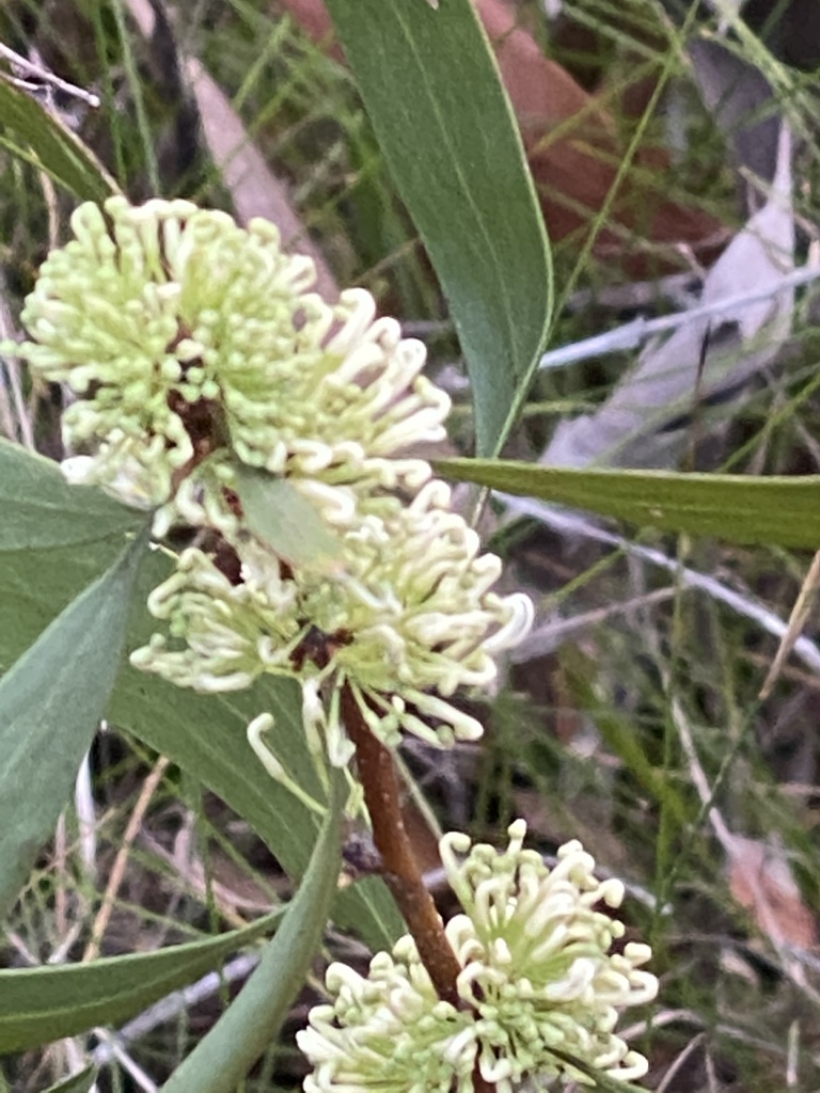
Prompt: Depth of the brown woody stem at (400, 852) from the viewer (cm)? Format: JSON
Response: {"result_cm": 21.8}

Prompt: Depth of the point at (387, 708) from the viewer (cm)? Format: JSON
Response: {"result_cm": 20.9}

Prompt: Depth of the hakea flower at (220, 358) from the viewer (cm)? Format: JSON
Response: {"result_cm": 18.4}

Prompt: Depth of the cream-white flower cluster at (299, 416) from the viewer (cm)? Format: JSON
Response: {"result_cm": 18.8}

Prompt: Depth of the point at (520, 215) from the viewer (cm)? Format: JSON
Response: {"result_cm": 22.2}

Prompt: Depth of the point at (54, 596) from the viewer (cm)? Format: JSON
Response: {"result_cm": 23.1}

